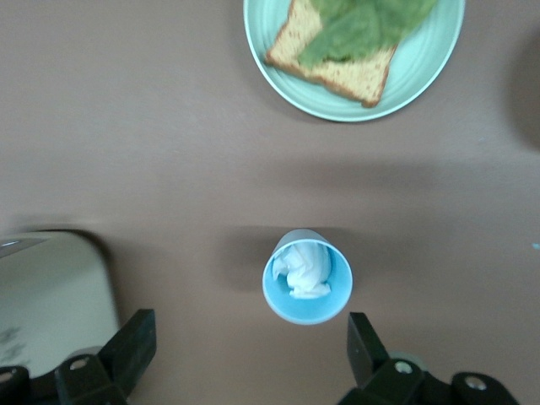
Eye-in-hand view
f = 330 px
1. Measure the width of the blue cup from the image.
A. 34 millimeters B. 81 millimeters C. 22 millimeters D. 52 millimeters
B
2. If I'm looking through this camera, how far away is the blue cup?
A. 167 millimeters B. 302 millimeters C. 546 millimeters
B
